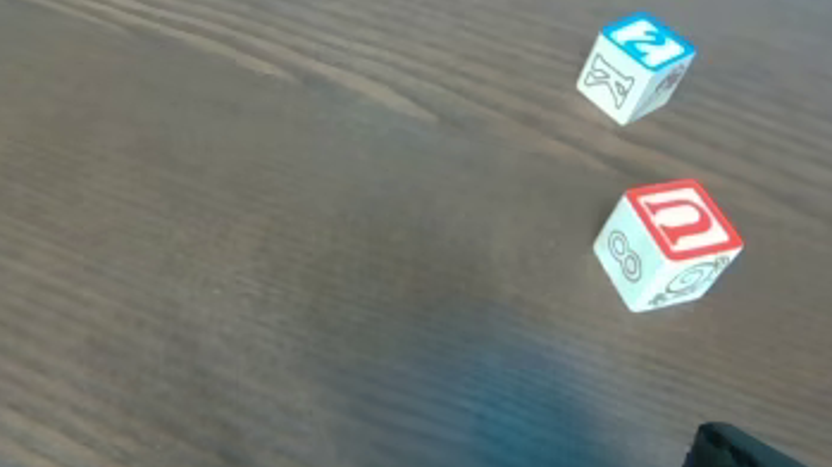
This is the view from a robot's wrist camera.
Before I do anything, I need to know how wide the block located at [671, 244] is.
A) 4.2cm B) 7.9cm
A

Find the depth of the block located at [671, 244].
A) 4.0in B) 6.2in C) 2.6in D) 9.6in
D

